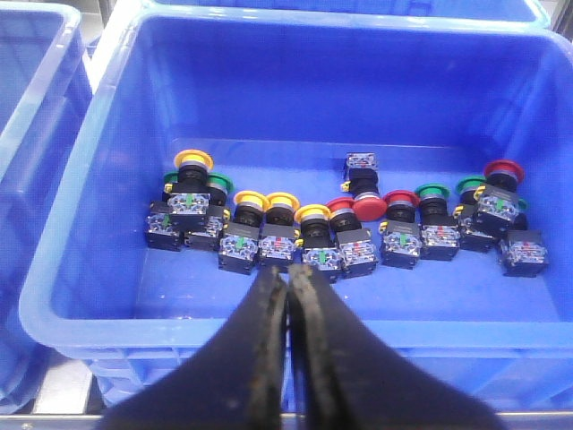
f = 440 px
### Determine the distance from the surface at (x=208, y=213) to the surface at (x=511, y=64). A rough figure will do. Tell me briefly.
I'd say 14 in.

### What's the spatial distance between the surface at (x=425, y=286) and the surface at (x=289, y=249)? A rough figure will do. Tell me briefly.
Roughly 6 in.

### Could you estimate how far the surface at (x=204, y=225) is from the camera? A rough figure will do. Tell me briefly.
The camera is 16 in from the surface at (x=204, y=225).

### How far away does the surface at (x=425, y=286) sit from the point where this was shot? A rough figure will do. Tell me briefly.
Looks like 17 in.

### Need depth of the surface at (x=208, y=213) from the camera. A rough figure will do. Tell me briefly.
I'd estimate 17 in.

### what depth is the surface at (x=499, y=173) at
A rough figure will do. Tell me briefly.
That's 18 in.

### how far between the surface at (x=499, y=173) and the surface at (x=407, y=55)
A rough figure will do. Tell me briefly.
Roughly 6 in in a straight line.

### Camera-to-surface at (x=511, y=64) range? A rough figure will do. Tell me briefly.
Roughly 18 in from the viewpoint.

